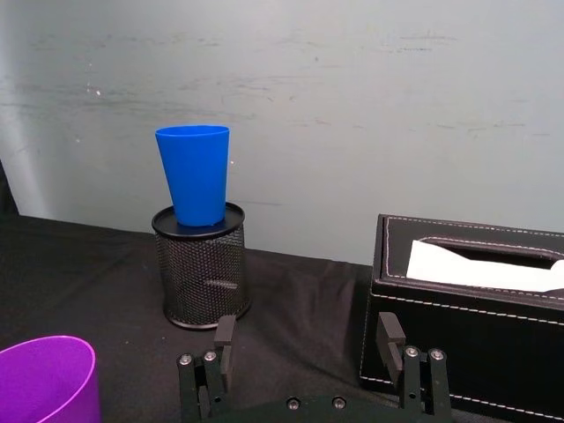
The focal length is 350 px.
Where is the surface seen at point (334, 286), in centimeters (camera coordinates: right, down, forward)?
(5.9, 8.3, 38.5)

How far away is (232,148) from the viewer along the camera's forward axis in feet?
2.439

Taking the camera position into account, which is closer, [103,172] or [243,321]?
[243,321]

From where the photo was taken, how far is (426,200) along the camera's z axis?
0.677 m

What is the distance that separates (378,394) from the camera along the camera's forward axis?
256 millimetres

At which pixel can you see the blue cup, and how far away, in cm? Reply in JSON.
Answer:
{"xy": [196, 174], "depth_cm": 28.4}

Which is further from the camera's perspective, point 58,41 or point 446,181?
point 58,41

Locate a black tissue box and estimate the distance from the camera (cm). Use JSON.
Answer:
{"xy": [468, 309], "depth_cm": 21.4}

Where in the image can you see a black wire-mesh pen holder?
(202,278)

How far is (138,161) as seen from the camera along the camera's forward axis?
815 millimetres

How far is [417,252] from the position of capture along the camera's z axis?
26.6 centimetres

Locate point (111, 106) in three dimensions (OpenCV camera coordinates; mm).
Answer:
(-385, -240, 782)

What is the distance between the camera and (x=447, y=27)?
0.567m

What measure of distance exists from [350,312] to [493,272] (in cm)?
14.3

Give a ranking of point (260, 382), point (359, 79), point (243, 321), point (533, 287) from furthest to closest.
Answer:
1. point (359, 79)
2. point (243, 321)
3. point (260, 382)
4. point (533, 287)

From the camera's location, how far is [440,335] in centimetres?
22.6

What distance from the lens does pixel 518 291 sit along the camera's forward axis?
0.218 m

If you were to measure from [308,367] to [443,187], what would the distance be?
19.97 inches

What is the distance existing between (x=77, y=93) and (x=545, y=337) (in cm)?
92.6

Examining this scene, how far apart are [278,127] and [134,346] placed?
1.669 feet

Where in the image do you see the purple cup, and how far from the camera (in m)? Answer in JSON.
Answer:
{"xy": [45, 379], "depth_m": 0.192}
